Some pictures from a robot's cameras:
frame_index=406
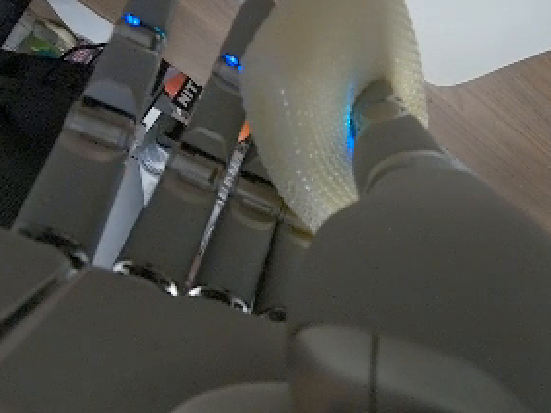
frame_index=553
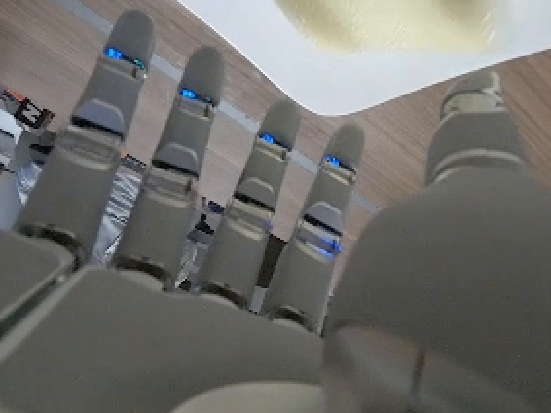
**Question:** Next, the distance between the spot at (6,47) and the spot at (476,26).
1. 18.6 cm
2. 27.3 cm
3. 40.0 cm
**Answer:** 3. 40.0 cm

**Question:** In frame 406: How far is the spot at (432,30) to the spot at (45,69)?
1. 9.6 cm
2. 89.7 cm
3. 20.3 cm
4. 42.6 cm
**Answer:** 2. 89.7 cm

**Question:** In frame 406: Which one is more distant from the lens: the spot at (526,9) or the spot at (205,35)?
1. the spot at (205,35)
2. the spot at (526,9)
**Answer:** 1. the spot at (205,35)

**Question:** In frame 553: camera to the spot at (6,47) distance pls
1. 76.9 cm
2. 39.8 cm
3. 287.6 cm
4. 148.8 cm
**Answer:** 2. 39.8 cm

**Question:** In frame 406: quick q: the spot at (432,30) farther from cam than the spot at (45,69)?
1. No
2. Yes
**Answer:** 1. No

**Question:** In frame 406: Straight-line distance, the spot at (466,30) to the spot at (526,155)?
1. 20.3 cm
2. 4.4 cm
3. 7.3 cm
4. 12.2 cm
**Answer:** 1. 20.3 cm

